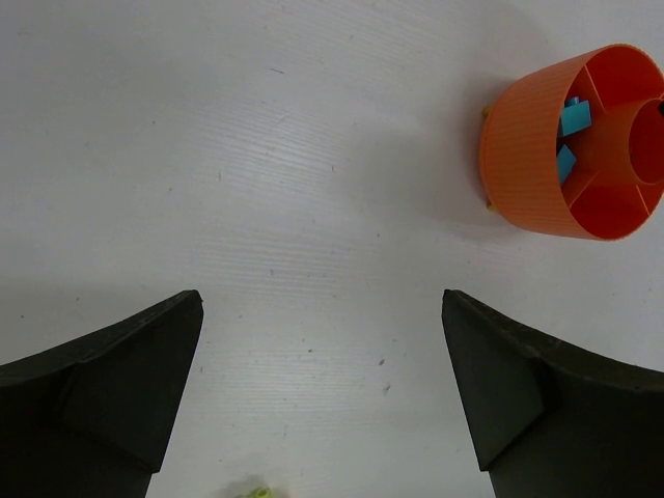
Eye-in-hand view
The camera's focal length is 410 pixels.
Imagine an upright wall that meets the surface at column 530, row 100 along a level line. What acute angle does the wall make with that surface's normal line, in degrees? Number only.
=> 87
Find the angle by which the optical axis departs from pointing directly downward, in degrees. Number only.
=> 24
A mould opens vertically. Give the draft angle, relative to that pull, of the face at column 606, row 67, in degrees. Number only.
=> 4
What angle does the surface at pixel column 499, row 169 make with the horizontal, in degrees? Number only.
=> 87
